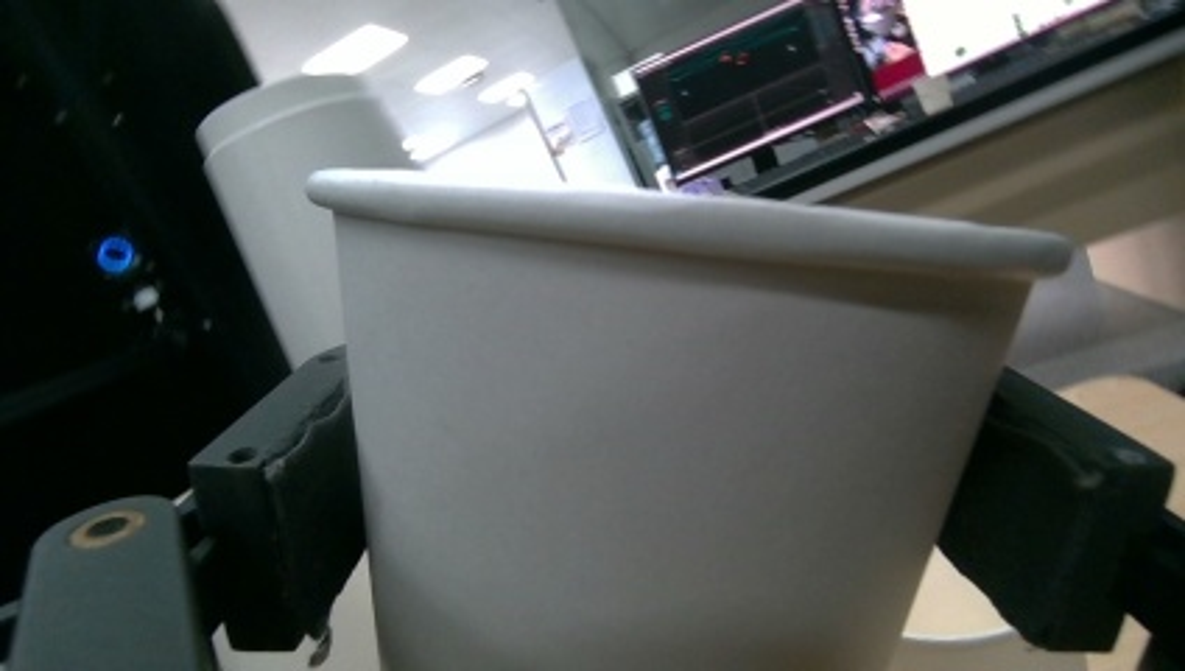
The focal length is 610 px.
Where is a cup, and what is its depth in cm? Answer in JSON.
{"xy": [672, 448], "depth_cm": 5.3}
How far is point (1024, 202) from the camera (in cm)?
143.9
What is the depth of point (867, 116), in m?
1.785
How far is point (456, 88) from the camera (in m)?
4.077
